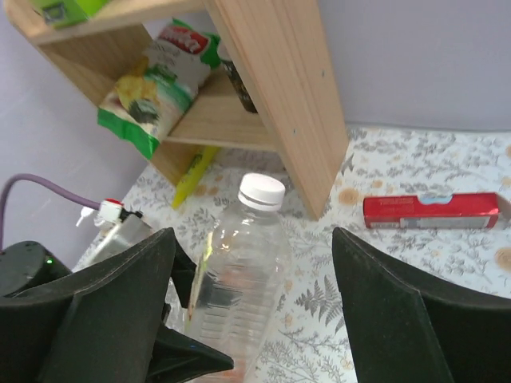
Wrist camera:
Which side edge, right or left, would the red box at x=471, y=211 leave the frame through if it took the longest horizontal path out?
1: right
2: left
2: left
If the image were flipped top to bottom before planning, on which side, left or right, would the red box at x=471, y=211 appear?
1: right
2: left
1: right
